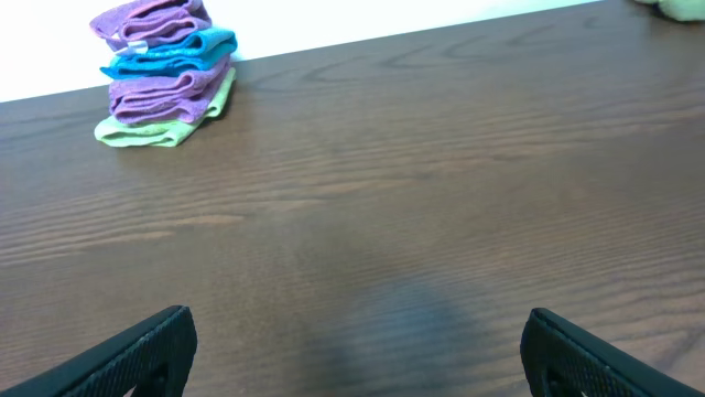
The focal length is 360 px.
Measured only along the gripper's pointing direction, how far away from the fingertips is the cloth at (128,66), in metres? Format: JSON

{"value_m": 0.353}

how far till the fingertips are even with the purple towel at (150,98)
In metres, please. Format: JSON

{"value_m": 0.337}

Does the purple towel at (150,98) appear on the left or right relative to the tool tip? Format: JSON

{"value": "left"}

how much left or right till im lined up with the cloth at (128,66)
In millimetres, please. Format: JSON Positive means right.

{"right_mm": -256}

